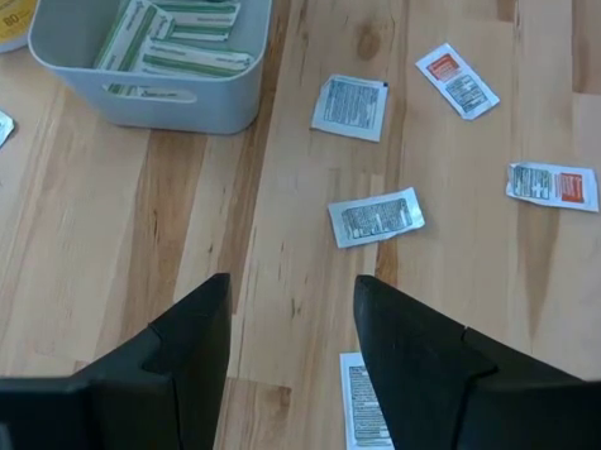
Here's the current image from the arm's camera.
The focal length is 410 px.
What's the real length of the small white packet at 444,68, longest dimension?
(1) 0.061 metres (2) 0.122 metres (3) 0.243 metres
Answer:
1
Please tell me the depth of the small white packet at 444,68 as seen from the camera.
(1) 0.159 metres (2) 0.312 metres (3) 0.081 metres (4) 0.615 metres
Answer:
2
